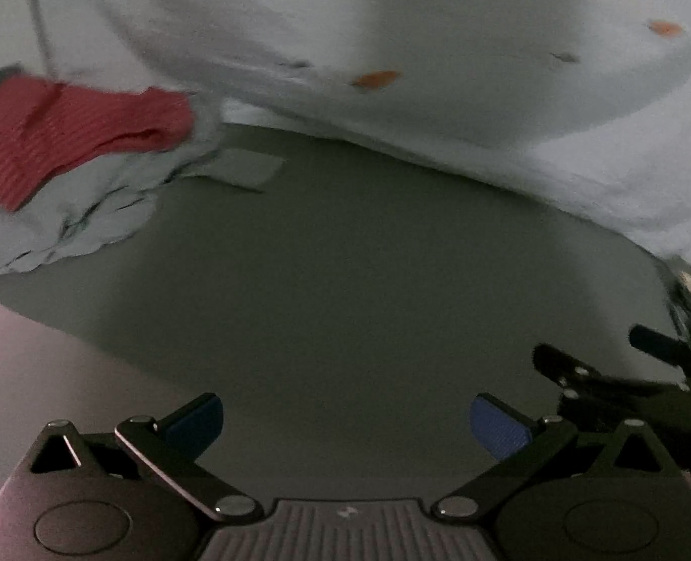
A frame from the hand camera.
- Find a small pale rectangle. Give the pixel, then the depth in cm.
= (246, 168), 53.9 cm
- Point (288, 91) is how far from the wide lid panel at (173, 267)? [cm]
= Not found
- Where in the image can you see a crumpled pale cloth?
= (60, 229)
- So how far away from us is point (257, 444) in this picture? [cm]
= 28.2
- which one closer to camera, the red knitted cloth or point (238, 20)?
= red knitted cloth
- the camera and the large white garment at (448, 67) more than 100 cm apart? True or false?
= False
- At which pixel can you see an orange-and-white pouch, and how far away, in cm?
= Not in the image
